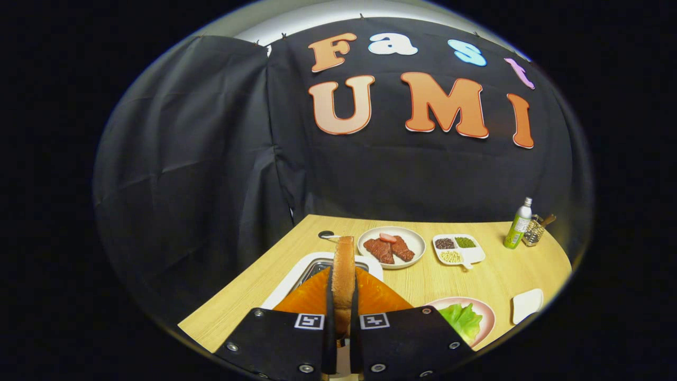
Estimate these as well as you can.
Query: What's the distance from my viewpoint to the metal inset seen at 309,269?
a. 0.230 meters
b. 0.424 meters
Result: a
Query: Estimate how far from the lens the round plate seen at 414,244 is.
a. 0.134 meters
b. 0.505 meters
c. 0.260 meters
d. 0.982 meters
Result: b
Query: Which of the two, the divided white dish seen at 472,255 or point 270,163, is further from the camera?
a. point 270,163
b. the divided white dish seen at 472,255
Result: a
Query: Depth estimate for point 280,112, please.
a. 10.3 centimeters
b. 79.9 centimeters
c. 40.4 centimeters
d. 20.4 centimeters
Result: b
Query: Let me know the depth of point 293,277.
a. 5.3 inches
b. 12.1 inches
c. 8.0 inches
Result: c
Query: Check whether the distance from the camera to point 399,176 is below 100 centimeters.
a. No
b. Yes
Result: b
